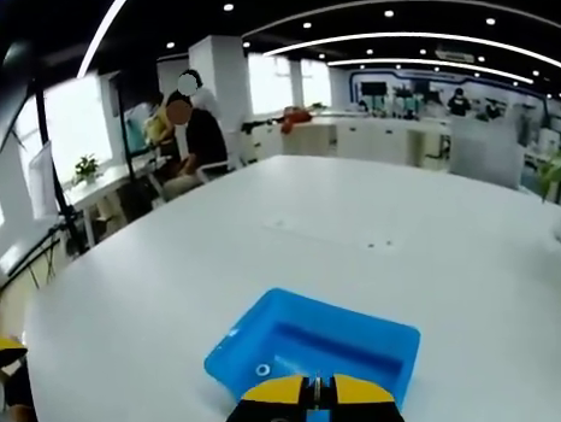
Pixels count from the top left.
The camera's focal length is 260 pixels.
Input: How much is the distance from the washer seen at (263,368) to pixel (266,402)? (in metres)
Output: Approximately 0.187 metres.
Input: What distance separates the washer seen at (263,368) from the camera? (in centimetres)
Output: It's about 22.6 centimetres away.
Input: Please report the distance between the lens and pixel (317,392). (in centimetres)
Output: The camera is 8.6 centimetres from pixel (317,392).
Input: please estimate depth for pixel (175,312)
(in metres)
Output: 0.325 metres.
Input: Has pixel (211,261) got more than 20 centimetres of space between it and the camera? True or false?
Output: True
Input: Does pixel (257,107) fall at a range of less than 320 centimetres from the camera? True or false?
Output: False
